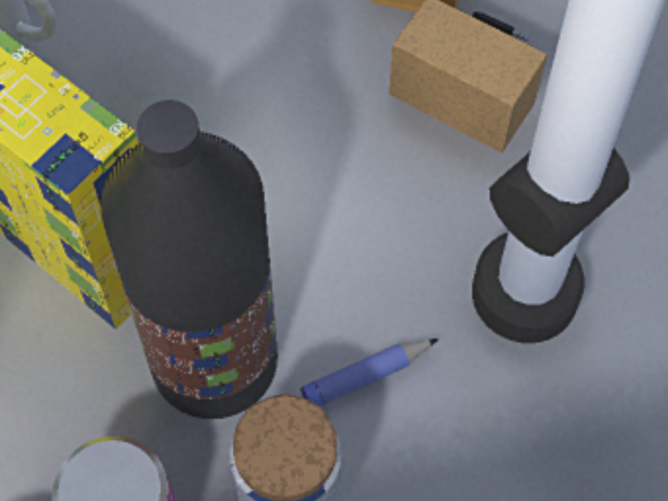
relative depth the box located at (465,73) wrt the point at (218,355): 14 cm
the point at (255,400) depth value: 91 cm
the point at (243,351) depth estimate: 82 cm
the point at (53,282) z distance from camera: 95 cm
